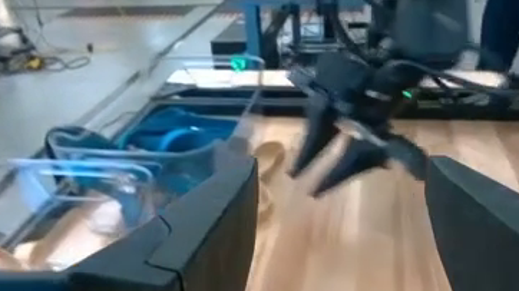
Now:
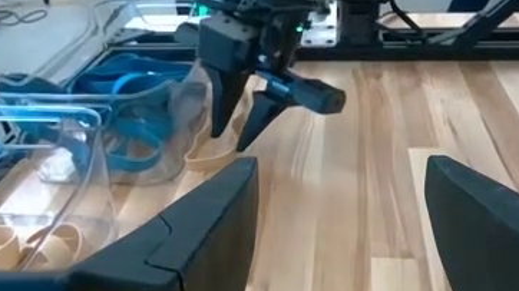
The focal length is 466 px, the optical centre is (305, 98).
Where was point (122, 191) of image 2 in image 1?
hidden
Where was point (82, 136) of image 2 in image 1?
[131, 190]
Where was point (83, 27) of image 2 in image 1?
[123, 75]
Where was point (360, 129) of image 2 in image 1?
[397, 191]
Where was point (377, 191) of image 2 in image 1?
[414, 254]
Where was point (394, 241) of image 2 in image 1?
out of view
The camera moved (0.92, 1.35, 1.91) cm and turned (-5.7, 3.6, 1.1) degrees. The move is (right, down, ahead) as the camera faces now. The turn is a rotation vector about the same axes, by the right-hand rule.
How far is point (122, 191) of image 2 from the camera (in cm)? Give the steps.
Same point in image 1: hidden, so can't triangulate
Depth by eye ≈ 43.8 cm
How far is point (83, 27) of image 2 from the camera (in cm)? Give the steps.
Same point in image 1: (123, 75)
Lens distortion: small
Without the rotation = (123, 75) rotated by (5.7, -3.6, -1.1) degrees = (85, 31)
Disparity in y = 31 - 27 = 4 px, too small to triangulate
Depth by eye ≈ 327.3 cm
